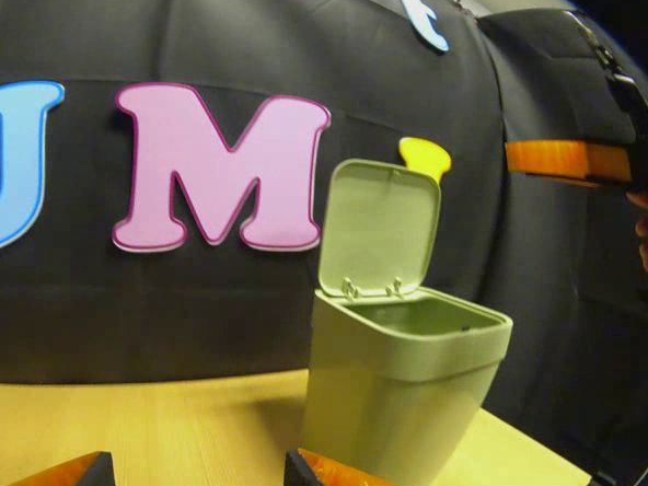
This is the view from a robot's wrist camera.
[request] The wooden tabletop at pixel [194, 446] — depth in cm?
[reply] About 41.6 cm
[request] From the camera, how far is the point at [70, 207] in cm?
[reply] About 41.1 cm
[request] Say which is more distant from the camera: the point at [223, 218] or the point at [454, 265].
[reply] The point at [454, 265]
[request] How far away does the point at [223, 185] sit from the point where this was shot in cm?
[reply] About 53.0 cm
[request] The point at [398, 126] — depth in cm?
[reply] About 69.5 cm
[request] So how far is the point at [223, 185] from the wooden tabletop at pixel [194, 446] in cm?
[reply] About 46.5 cm
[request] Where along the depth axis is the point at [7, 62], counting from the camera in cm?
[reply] About 30.6 cm
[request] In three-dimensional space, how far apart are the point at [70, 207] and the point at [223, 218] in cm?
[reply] About 24.0 cm
